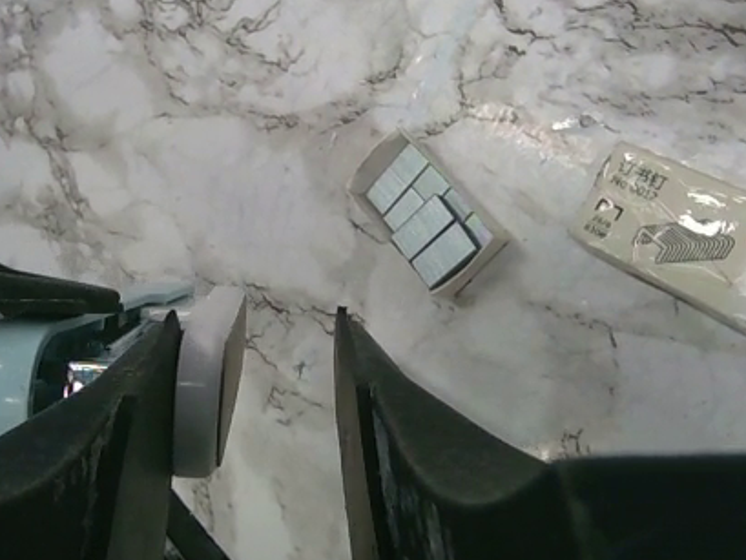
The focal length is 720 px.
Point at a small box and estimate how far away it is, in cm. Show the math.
Location: (710, 241)
Edge pixels: (668, 290), (722, 181)
Size in the image = sqrt((722 - 668)^2 + (290 - 181)^2) = 122 px
Actual size: about 3.1 cm
Distance = focal length * actual size / size in the image = 720 * 3.1 / 122 = 18.3 cm
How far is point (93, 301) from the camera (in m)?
0.144
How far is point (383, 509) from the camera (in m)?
0.078
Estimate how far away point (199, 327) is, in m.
0.148
